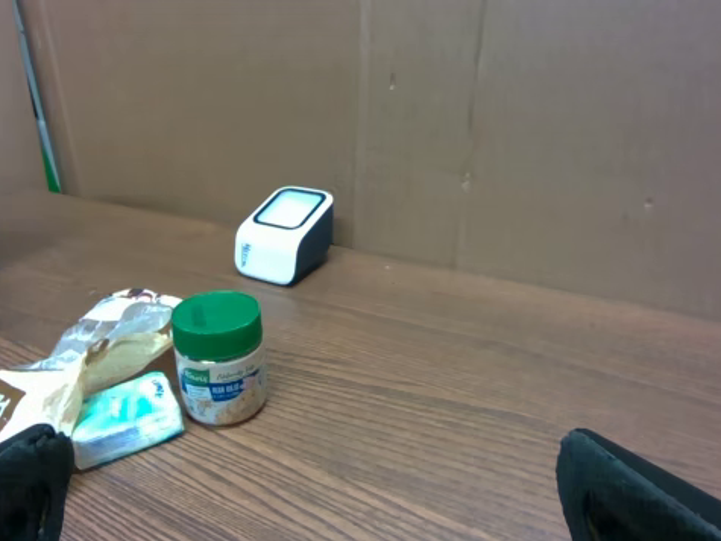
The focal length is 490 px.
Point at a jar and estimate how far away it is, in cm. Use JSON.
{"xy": [217, 332], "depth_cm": 34.1}
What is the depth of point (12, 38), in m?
0.958
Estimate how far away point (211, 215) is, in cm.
83.8
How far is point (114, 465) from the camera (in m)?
0.339
